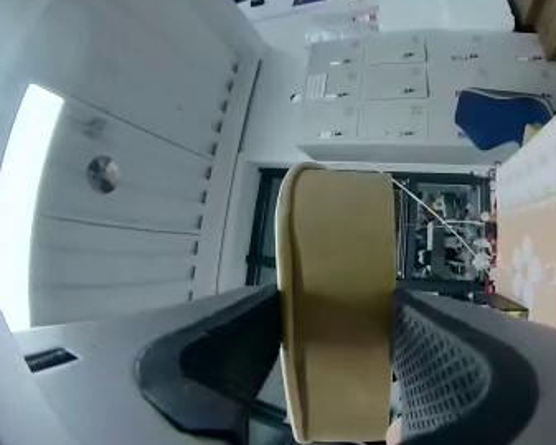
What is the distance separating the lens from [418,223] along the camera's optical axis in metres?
2.18

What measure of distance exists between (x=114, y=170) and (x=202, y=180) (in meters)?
1.34

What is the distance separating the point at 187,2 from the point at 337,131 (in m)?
2.20

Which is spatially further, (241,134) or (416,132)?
(241,134)

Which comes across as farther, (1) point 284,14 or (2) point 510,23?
(1) point 284,14

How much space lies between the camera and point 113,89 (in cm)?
176.8

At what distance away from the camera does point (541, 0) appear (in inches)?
27.30

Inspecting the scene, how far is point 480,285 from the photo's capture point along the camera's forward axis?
185.7cm

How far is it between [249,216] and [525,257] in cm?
280.6

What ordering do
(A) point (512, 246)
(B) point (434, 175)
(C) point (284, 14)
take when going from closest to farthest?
1. (A) point (512, 246)
2. (B) point (434, 175)
3. (C) point (284, 14)

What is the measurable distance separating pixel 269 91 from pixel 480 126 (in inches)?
95.97

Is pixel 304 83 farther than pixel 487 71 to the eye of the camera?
Yes

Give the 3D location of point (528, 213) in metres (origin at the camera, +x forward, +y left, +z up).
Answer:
(0.486, -0.684, -0.011)

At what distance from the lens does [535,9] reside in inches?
31.01

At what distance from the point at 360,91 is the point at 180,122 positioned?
5.924ft

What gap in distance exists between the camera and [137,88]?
6.386 feet

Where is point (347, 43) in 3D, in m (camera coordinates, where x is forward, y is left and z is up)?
(1.739, -0.543, 1.531)

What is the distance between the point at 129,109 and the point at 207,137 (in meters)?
0.97

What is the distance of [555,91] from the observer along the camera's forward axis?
90.5 cm

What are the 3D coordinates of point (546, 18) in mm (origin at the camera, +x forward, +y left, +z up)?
(745, -1894, 1405)

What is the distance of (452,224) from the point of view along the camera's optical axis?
217.2cm

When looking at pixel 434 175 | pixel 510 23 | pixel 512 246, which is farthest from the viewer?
pixel 434 175

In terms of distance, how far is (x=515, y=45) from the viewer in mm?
1021
